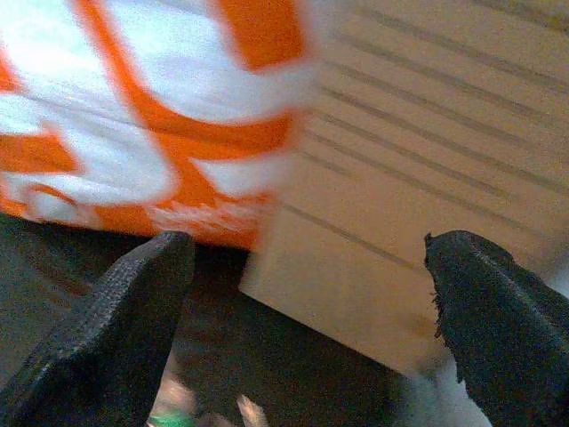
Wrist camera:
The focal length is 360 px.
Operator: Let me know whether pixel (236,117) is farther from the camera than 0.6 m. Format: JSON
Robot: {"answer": false}
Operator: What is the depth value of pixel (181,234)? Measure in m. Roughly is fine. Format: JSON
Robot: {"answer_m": 0.10}
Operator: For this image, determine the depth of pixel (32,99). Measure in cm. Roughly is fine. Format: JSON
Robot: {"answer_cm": 26}
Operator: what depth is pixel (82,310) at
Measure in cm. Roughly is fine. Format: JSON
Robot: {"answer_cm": 6}
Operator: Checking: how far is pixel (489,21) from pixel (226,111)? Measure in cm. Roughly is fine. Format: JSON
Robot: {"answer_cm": 15}
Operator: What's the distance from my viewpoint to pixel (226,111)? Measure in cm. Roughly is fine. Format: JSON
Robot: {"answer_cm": 24}
